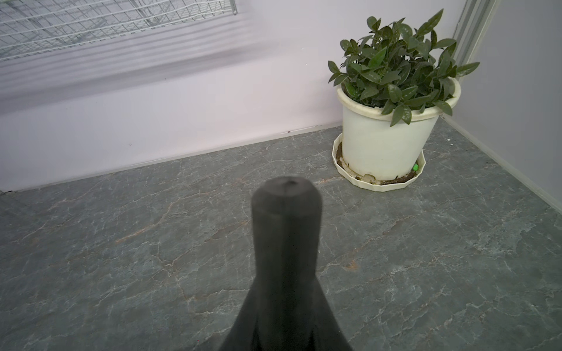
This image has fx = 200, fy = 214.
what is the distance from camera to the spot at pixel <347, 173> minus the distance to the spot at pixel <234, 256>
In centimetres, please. About 7.2 centimetres
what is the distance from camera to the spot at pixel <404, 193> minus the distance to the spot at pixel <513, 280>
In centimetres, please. About 10.2 centimetres
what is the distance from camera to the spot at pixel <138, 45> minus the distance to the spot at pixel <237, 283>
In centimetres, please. About 9.4 centimetres
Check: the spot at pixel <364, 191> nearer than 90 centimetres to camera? Yep
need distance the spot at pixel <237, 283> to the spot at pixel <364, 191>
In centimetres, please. About 25.1 centimetres
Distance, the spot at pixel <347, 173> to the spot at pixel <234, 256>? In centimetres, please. About 24.4 centimetres
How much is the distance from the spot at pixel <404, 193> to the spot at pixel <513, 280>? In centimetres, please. About 15.2 centimetres
